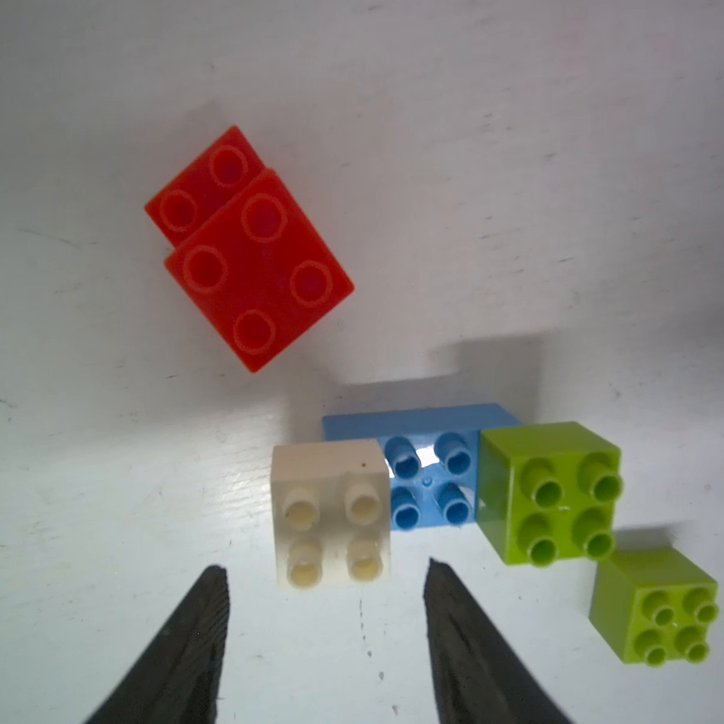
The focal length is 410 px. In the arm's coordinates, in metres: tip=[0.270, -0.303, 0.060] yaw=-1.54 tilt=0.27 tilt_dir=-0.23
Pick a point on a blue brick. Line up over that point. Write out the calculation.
Blue brick: at (428, 482)
Going straight down, the gripper lands at: (328, 552)
Offset right in the image ≈ 0.033 m
Offset up in the image ≈ 0.006 m
Image right, in the arm's axes = (cos(yaw), sin(yaw)) = (cos(-1.54), sin(-1.54)) = (0.031, -1.000)
Image up, in the arm's axes = (-sin(yaw), cos(yaw)) = (1.000, 0.031)
Move = offset right × image right + offset up × image up = 0.033 × (0.031, -1.000) + 0.006 × (1.000, 0.031) = (0.007, -0.033) m
Target = tip + move = (0.270, -0.303) + (0.007, -0.033) = (0.277, -0.336) m
Length of the move = √(0.007² + (-0.033)²) = 0.034 m
Already lined up (within 0.02 m)? 0.034 ≥ 0.02, so no
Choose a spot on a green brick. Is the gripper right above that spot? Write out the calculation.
Green brick: at (549, 493)
Going straight down, the gripper lands at: (328, 552)
Offset right in the image ≈ 0.060 m
Offset up in the image ≈ 0.012 m
Image right, in the arm's axes = (cos(yaw), sin(yaw)) = (cos(-1.54), sin(-1.54)) = (0.031, -1.000)
Image up, in the arm's axes = (-sin(yaw), cos(yaw)) = (1.000, 0.031)
Move = offset right × image right + offset up × image up = 0.060 × (0.031, -1.000) + 0.012 × (1.000, 0.031) = (0.014, -0.060) m
Target = tip + move = (0.270, -0.303) + (0.014, -0.060) = (0.284, -0.363) m
Length of the move = √(0.014² + (-0.060)²) = 0.062 m
Lined up (within 0.02 m)? 0.062 ≥ 0.02, so no
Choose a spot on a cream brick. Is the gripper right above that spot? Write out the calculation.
Cream brick: at (331, 511)
Going straight down, the gripper lands at: (328, 552)
Offset right in the image ≈ 0.000 m
Offset up in the image ≈ 0.011 m
Image right, in the arm's axes = (cos(yaw), sin(yaw)) = (cos(-1.54), sin(-1.54)) = (0.031, -1.000)
Image up, in the arm's axes = (-sin(yaw), cos(yaw)) = (1.000, 0.031)
Move = offset right × image right + offset up × image up = 0.000 × (0.031, -1.000) + 0.011 × (1.000, 0.031) = (0.011, 0.000) m
Target = tip + move = (0.270, -0.303) + (0.011, 0.000) = (0.281, -0.303) m
Length of the move = √(0.011² + 0.000²) = 0.011 m
Lined up (within 0.02 m)? 0.011 < 0.02, so yes
